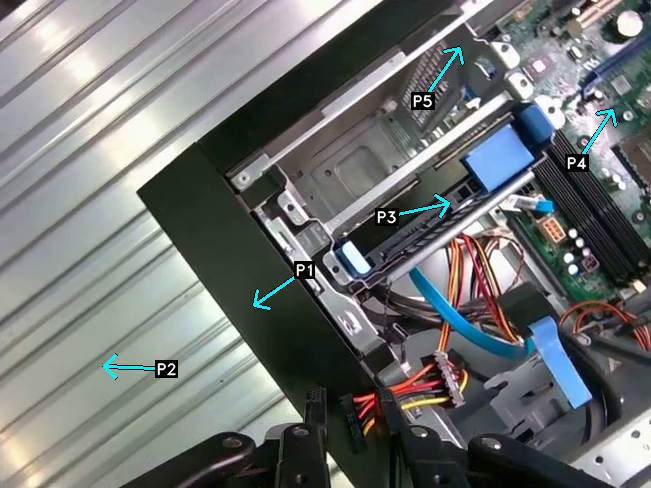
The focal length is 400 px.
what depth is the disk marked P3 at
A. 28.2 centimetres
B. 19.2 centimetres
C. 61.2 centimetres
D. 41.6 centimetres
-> B
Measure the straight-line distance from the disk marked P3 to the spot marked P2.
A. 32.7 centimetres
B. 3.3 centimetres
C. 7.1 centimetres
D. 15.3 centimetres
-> A
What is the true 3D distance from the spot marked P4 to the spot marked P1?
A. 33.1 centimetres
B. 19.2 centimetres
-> A
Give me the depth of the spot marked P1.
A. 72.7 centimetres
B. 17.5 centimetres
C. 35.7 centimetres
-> B
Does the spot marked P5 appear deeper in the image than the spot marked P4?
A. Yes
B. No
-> B
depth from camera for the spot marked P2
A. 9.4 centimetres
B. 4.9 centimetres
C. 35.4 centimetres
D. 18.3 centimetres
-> C
